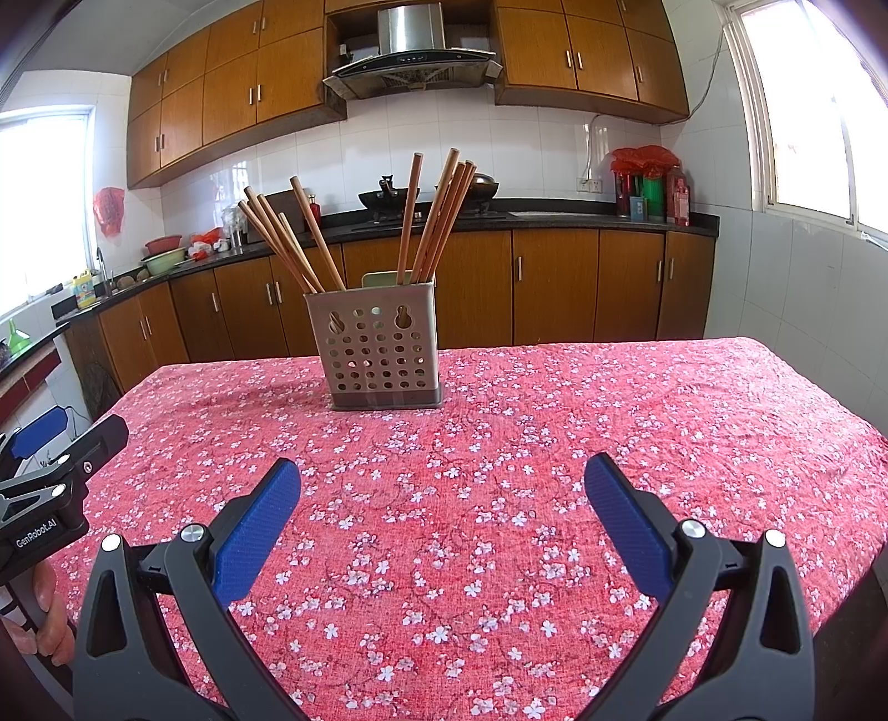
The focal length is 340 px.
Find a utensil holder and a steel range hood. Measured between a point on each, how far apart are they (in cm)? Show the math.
Utensil holder: pixel (377, 331), depth ≈ 33.8 cm
Steel range hood: pixel (395, 74), depth ≈ 124.6 cm
Offset across the image ≈ 140.4 cm
Depth offset = 124.6 - 33.8 = 90.8 cm
Total distance = sqrt(offset across the image^2 + depth offset^2) = sqrt(140.4^2 + 90.8^2) = 167.2 cm
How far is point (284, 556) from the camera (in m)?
0.201
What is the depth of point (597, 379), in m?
0.408
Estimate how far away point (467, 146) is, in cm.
169.1
